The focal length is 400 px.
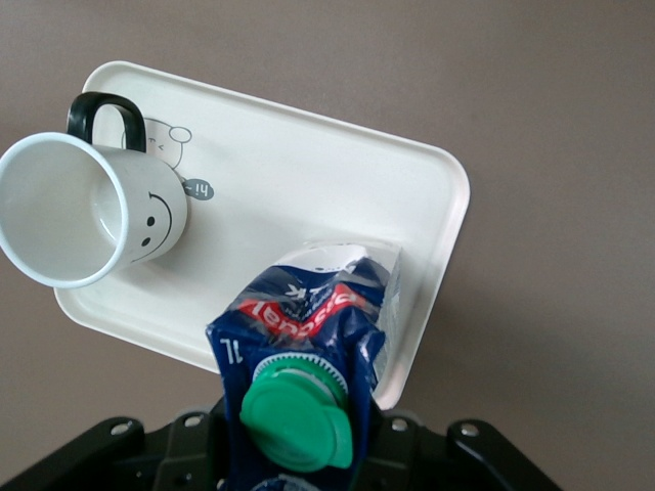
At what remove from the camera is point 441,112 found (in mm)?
285

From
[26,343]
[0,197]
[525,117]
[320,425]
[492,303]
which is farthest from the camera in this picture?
[26,343]

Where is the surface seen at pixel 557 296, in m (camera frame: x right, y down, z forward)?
(0.169, 0.037, 0.292)

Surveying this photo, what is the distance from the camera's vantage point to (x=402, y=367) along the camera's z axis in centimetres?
31.1

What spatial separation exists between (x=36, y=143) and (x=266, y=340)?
212 millimetres

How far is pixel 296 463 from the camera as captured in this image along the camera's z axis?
0.371 feet

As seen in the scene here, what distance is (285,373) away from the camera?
11.1 cm

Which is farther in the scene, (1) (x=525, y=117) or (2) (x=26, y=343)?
(2) (x=26, y=343)

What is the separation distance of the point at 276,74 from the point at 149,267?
189mm

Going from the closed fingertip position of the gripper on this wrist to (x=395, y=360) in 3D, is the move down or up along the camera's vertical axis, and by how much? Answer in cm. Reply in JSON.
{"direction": "down", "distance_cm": 3.0}

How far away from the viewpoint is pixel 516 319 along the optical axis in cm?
29.9

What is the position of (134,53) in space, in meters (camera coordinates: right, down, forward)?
(-0.154, -0.153, 0.310)

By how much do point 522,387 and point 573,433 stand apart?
0.177 ft

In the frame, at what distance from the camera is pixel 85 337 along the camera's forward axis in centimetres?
35.4

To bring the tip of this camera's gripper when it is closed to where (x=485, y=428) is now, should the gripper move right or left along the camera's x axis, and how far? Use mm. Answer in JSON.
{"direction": "right", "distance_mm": 54}

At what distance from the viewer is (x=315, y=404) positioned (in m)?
0.107

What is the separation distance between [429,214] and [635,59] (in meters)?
0.168

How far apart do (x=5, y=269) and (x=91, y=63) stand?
7.87 inches

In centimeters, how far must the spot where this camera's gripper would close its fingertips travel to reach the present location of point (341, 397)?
5.6

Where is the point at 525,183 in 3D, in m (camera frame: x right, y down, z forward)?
(0.141, -0.046, 0.284)

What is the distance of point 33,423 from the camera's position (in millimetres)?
376

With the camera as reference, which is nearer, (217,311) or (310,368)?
(310,368)

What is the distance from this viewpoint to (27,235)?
0.830ft

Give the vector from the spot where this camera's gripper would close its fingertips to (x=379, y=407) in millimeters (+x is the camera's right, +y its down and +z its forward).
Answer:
(26, -9, -38)

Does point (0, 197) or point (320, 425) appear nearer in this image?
point (320, 425)

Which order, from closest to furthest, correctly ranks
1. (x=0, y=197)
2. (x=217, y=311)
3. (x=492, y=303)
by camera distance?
(x=0, y=197) < (x=492, y=303) < (x=217, y=311)

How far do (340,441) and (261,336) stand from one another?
0.037 metres
